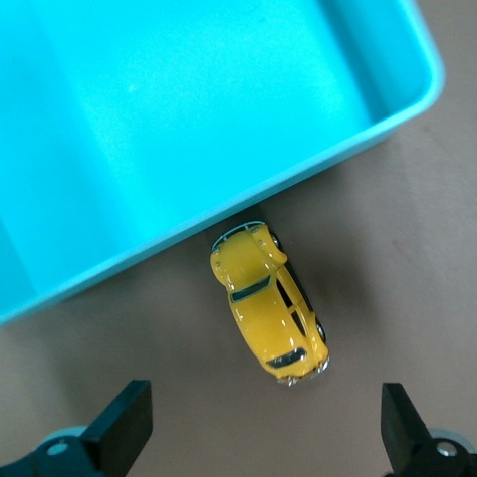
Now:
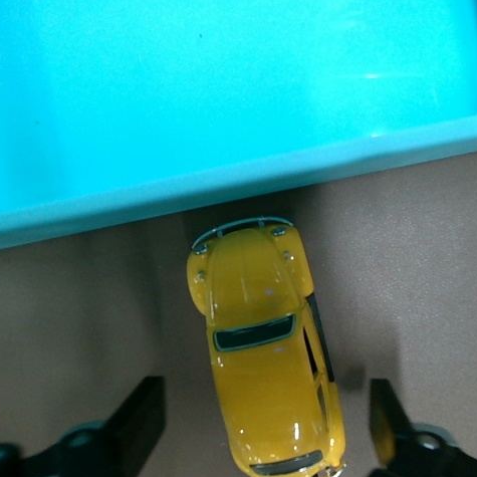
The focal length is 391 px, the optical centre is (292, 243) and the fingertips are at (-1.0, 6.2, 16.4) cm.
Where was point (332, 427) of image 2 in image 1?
[310, 335]
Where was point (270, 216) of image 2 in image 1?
[251, 221]
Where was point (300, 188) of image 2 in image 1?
[260, 202]
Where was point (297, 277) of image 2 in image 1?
[268, 254]
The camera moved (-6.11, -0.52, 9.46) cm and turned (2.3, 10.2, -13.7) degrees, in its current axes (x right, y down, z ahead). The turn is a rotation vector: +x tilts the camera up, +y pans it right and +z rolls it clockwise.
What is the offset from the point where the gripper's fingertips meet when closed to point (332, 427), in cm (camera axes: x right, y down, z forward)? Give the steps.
Match in image 1: (310, 335)
Lens distortion: small
Corrected for the turn = (310, 335) rotated by (-2.3, -10.2, 13.7) degrees = (216, 346)
Parallax in x = 216 - 332 = -116 px
Pixels from centre = 216 - 292 = -76 px
Depth = (focal length × move right - pixels from centre × move ahead) / parallax = (391 × (-6.11) - (-76) × 9.46) / (-116) = (-2389.01 - (-718.96)) / (-116) = -1670.05 / (-116) = 14.4 cm
Right of the camera = (x - centre x) × depth / focal length = (332 - 292) × 14.4 / 391 = 1.5 cm
Down from the camera = (y - centre y) × depth / focal length = (427 - 243) × 14.4 / 391 = 6.8 cm
From the fingertips = (right, down, depth) - fingertips = (1.5, 6.8, 14.4) - (-1.0, 6.2, 16.4) = (2.5, 0.6, -2.0) cm
Between the fingers? maybe
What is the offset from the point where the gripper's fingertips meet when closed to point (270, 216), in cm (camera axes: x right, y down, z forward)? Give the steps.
Match in image 1: (251, 221)
Lens distortion: small
Corrected for the turn = (251, 221) rotated by (-2.3, -10.2, 13.7) degrees = (184, 218)
Parallax in x = 184 - 270 = -86 px
Pixels from centre = 184 - 292 = -108 px
Depth = (focal length × move right - pixels from centre × move ahead) / parallax = (391 × (-6.11) - (-108) × 9.46) / (-86) = (-2389.01 - (-1021.68)) / (-86) = -1367.33 / (-86) = 15.9 cm
Right of the camera = (x - centre x) × depth / focal length = (270 - 292) × 15.9 / 391 = -0.9 cm
Down from the camera = (y - centre y) × depth / focal length = (216 - 243) × 15.9 / 391 = -1.1 cm
From the fingertips = (right, down, depth) - fingertips = (-0.9, -1.1, 15.9) - (-1.0, 6.2, 16.4) = (0.1, -7.3, -0.5) cm
Between the fingers? no
